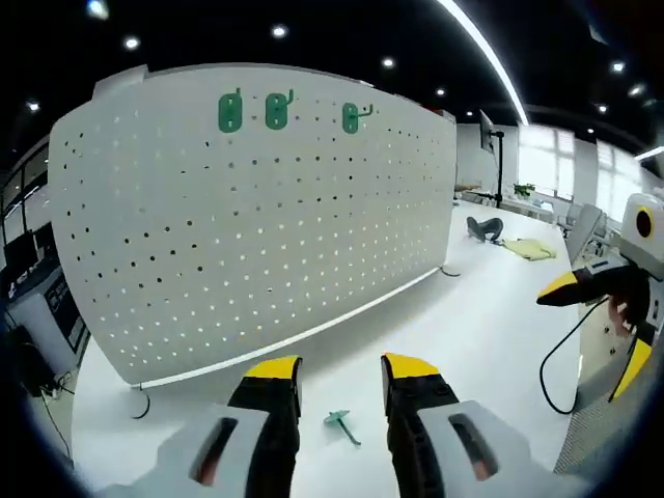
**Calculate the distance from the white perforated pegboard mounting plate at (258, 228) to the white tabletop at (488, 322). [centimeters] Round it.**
40

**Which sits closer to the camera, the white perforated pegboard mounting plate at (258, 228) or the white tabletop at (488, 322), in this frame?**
white perforated pegboard mounting plate

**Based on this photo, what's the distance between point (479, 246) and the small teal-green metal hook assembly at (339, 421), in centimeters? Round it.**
74

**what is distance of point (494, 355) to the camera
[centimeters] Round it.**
24

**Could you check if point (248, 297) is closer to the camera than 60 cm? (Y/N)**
Y

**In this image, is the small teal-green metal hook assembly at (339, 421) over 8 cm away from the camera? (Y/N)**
Y

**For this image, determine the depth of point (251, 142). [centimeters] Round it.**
20

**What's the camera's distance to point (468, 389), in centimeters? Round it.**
20

